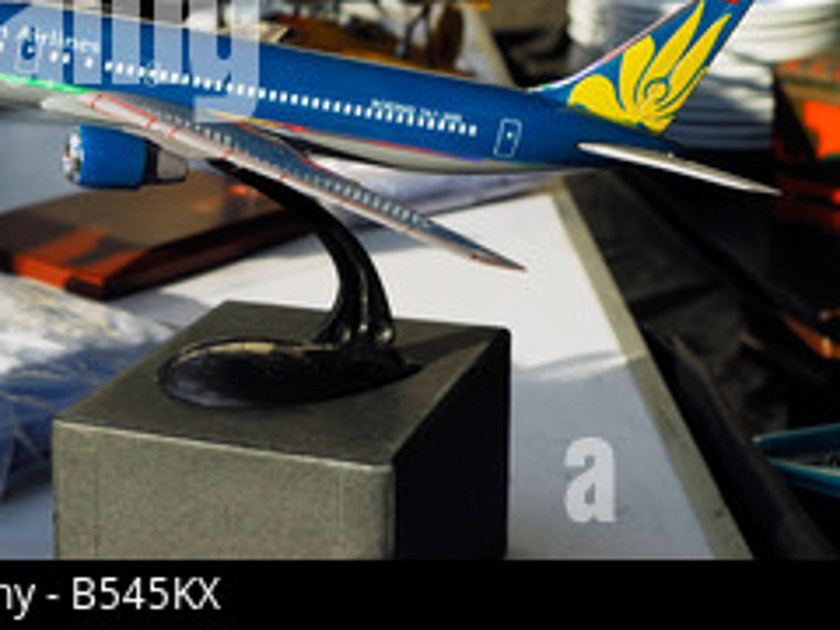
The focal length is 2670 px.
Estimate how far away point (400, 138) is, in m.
1.21
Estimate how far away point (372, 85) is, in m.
1.22
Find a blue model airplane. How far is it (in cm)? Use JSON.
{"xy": [243, 92], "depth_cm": 121.5}
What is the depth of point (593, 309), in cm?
143.3
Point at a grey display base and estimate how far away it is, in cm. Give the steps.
Position in the image: (292, 460)
Endpoints: (54, 481), (509, 439)
Size in the image = sqrt((509 - 54)**2 + (481 - 439)**2) = 457 px
Real size ~ 19.2 cm
Distance from the camera = focal length * real size / size in the image = 2670 * 19.2 / 457 = 112.2 cm
